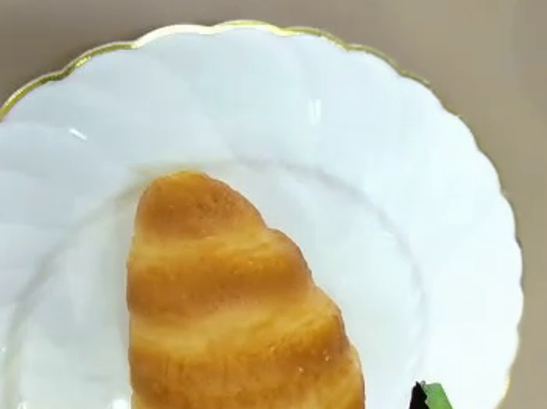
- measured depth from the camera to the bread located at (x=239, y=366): 5 in
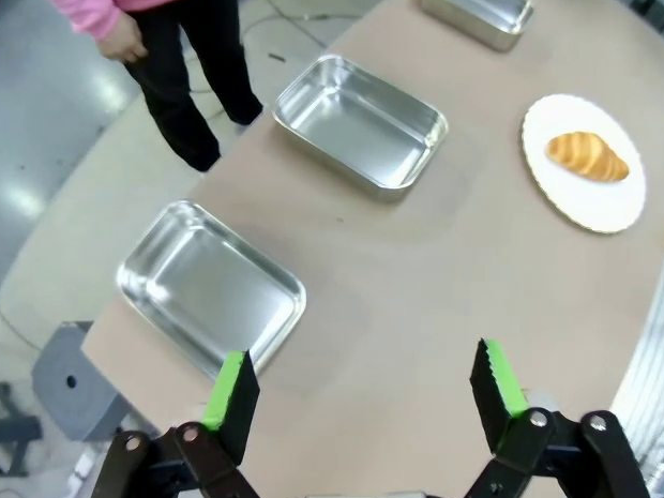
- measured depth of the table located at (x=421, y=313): 16 in
